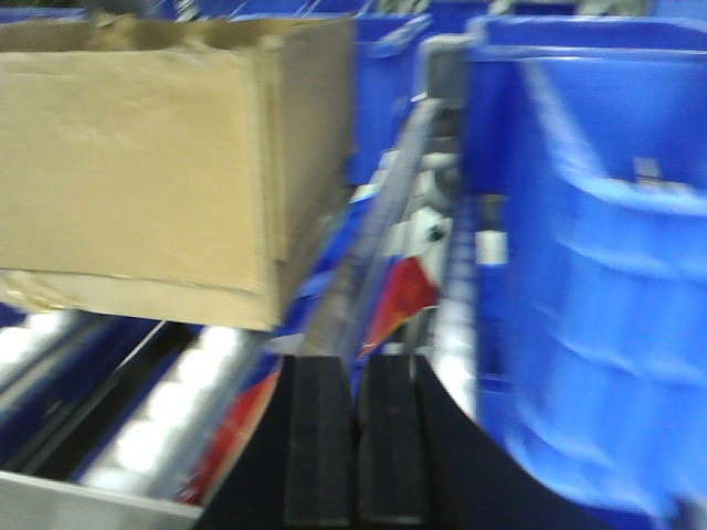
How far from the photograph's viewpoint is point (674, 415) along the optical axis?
26.8cm

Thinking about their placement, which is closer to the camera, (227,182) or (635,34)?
(227,182)

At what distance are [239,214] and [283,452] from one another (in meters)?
0.274

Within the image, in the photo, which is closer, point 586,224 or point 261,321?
point 586,224

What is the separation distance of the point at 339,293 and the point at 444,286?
112 mm

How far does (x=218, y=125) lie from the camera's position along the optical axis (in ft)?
1.046

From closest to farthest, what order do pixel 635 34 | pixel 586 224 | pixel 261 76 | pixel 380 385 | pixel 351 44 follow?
pixel 380 385 < pixel 586 224 < pixel 261 76 < pixel 351 44 < pixel 635 34

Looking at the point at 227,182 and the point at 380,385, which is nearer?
the point at 380,385

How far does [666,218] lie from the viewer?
221mm

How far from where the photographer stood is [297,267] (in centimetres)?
42.7

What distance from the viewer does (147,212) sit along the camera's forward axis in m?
0.354

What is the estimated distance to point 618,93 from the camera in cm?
59.4

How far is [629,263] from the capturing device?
0.236m

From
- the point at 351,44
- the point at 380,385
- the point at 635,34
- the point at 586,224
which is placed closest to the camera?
the point at 380,385

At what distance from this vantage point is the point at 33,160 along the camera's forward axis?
1.166 ft

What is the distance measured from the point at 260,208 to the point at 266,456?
273 millimetres

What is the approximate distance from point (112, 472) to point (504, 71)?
1.758 feet

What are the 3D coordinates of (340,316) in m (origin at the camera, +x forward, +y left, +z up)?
(0.414, 0.010, -0.052)

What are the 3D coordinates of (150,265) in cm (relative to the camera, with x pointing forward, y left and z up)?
(37.4, 13.8, -1.2)

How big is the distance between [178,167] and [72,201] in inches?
3.37

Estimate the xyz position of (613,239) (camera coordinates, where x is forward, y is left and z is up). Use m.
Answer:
(0.235, -0.111, 0.004)

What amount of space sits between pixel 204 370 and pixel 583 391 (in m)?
0.240

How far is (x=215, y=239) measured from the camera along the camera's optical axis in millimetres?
355
